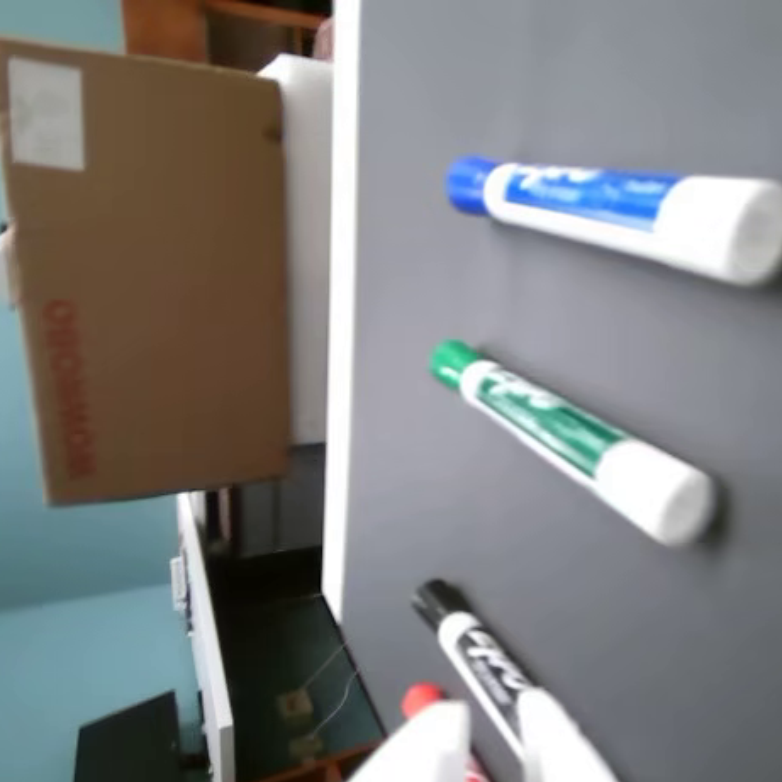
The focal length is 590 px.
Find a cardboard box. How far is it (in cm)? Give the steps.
Pixel: (136, 270)
Edge pixels: (130, 56), (183, 491)
Size in the image = √((183 − 130)² + (491 − 56)²) = 438 px
Physical size ≈ 41.7 cm
Depth = focal length × physical size ÷ size in the image = 590 × 41.7 ÷ 438 = 56.2 cm
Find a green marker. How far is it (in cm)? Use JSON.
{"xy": [565, 440], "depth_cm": 15.4}
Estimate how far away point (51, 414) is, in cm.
56.5
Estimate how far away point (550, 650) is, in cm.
19.5
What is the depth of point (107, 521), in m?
2.69
